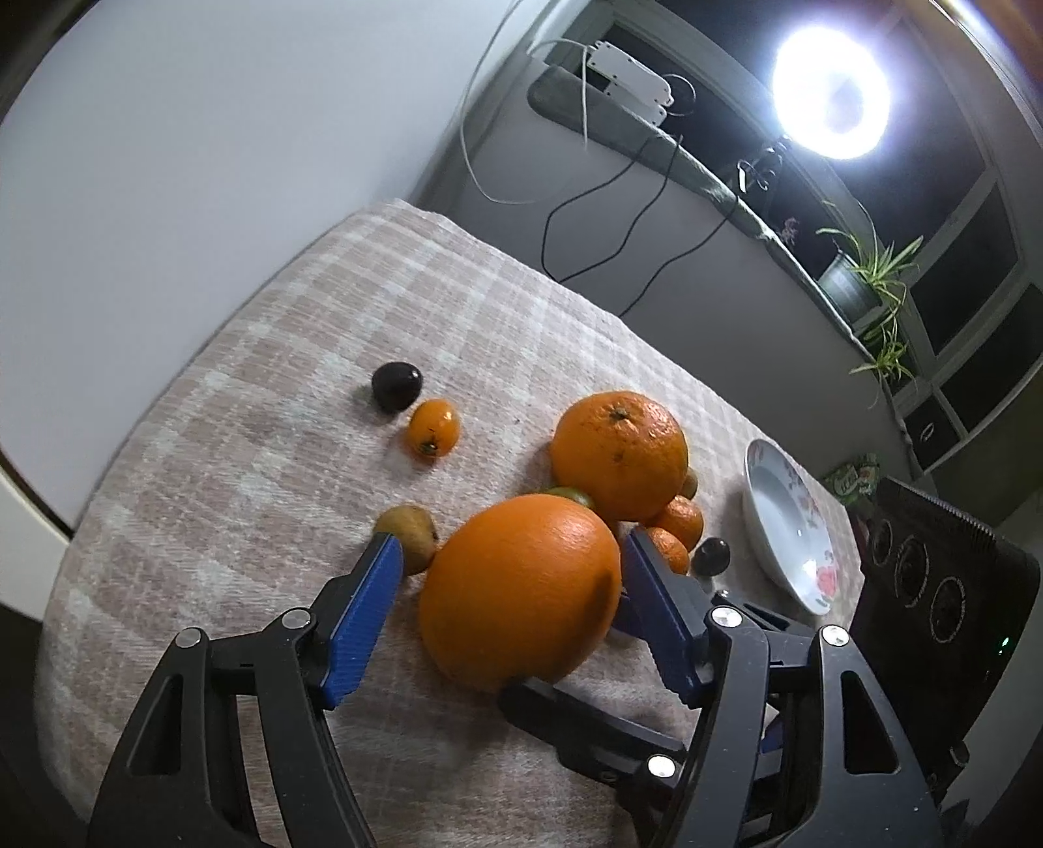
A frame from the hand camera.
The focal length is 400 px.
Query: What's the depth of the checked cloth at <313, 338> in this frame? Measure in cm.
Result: 18.3 cm.
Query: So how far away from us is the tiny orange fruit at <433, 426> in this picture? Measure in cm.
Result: 17.0 cm.
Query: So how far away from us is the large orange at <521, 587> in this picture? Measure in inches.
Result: 4.2 in.
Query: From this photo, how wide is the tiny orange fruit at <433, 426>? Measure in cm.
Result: 2.7 cm.
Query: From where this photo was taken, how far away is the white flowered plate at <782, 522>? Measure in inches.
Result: 12.9 in.
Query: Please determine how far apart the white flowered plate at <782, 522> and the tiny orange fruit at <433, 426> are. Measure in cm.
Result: 35.2 cm.
